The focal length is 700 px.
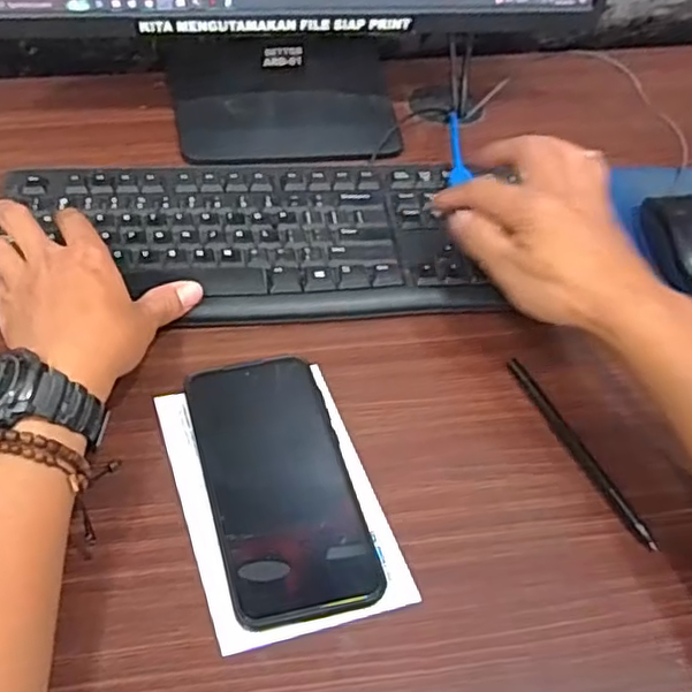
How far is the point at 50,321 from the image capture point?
35.4cm

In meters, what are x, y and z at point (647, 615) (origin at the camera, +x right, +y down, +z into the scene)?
(0.157, 0.144, 0.385)

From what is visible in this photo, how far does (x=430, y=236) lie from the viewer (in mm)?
528

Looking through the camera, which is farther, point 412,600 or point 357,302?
point 357,302

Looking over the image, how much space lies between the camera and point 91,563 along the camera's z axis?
13.63 inches

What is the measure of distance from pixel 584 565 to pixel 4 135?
1.771ft

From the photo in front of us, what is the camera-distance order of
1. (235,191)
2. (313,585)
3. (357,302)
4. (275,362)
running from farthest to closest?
(235,191), (357,302), (275,362), (313,585)

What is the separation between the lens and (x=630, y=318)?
1.332 ft

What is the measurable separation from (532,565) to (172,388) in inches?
9.12

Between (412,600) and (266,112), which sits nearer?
(412,600)

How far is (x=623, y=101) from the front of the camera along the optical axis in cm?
66.9

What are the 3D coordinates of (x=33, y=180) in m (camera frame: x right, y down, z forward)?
(-0.238, -0.126, 0.512)

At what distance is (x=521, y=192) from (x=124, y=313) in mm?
246

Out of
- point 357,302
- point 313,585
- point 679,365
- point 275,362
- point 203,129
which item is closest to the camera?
point 313,585

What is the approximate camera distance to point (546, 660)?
14.28 inches

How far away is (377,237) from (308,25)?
19.3cm

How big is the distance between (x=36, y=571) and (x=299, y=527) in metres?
0.141

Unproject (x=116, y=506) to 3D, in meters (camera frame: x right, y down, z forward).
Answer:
(-0.130, 0.090, 0.371)

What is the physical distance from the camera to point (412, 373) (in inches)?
18.34

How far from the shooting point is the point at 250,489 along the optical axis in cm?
38.1

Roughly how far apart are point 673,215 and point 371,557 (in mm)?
352

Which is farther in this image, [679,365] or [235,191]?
[235,191]

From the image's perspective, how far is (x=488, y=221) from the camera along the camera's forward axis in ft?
1.504
